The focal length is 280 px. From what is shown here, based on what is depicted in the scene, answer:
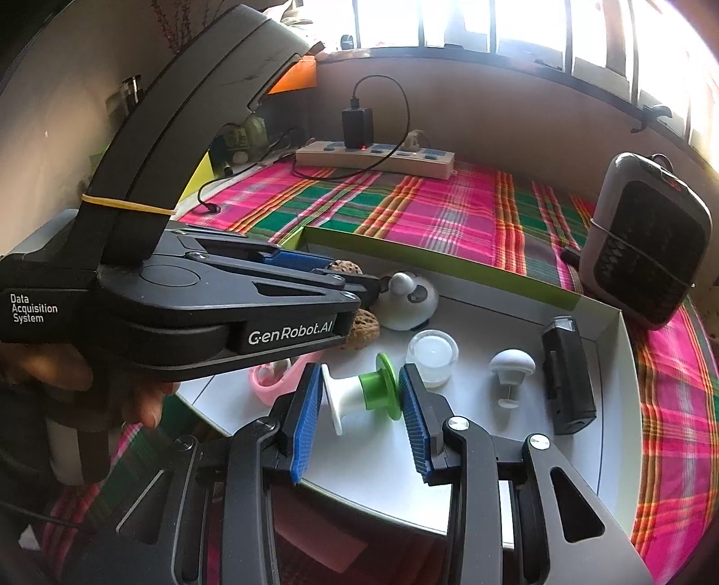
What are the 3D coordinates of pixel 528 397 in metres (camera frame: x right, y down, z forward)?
(0.097, 0.054, 0.128)

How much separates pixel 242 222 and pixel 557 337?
309mm

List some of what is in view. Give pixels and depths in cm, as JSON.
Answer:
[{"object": "white-and-green spool", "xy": [362, 396], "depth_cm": 11.5}]

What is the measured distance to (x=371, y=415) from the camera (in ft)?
0.434

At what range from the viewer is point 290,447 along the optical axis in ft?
0.232

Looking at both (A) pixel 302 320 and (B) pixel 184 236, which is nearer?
(A) pixel 302 320

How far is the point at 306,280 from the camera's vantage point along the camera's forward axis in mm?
101

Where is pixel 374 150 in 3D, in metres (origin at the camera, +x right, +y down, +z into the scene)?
(0.025, -0.225, 0.370)

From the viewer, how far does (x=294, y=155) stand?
0.478m

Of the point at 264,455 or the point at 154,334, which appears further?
the point at 264,455

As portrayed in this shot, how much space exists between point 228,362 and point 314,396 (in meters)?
0.048

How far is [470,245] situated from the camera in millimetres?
230

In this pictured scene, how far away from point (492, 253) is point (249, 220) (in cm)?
25.4

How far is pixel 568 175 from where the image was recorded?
340 millimetres

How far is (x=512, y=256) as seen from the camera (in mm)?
220

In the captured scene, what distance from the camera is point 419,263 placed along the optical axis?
0.176 m

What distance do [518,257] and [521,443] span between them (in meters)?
0.199

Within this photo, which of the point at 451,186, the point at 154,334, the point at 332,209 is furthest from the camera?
the point at 451,186
